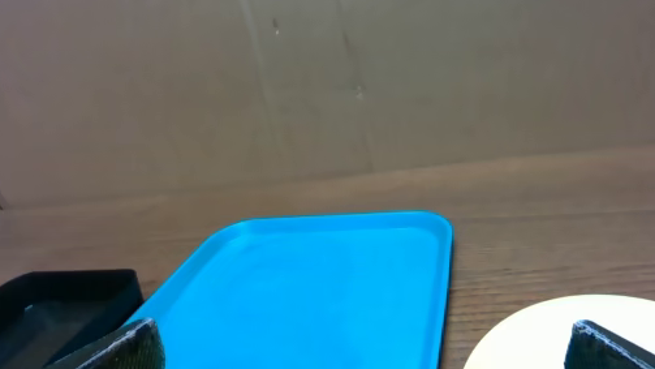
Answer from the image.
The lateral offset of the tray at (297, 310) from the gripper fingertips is 2.4 in to the left.
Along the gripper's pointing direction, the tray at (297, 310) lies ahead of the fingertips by 9.2 in.
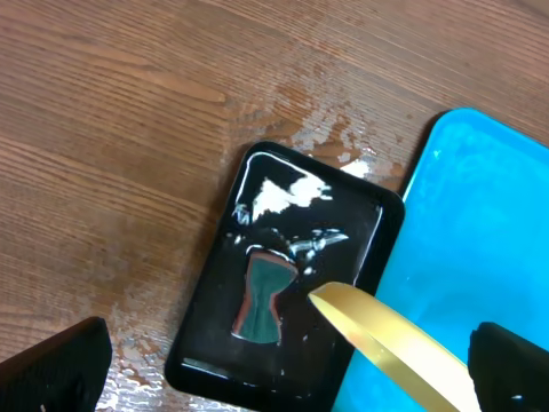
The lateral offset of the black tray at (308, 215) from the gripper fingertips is 0.8 in to the right.
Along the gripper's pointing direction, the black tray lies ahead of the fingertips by 12.0 in.
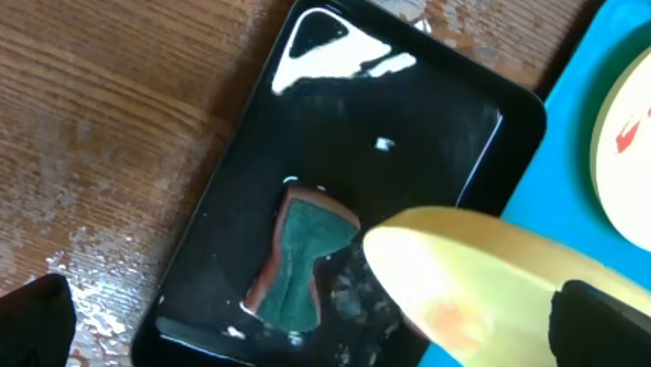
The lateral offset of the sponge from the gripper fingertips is 0.1 in to the right.
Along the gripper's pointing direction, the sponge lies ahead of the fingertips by 7.4 in.
